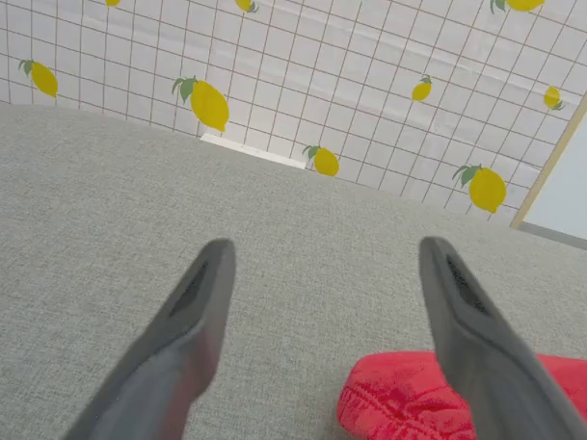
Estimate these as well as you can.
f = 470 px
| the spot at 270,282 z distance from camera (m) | 0.291 |
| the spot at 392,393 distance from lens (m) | 0.191 |
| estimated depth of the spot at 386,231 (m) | 0.379 |
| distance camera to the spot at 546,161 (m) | 0.905 |
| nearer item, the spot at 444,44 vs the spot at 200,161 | spot at 200,161 |
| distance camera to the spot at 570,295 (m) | 0.363 |
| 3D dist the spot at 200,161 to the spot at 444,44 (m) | 0.600 |
